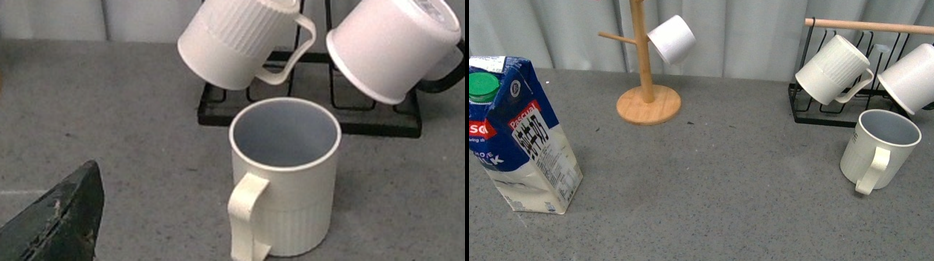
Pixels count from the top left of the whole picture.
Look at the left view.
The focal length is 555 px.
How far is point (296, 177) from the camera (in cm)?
37.9
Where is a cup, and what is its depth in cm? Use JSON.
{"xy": [285, 178], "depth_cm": 37.8}
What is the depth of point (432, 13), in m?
0.472
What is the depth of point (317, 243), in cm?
43.1
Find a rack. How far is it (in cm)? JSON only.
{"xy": [366, 121], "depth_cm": 56.7}
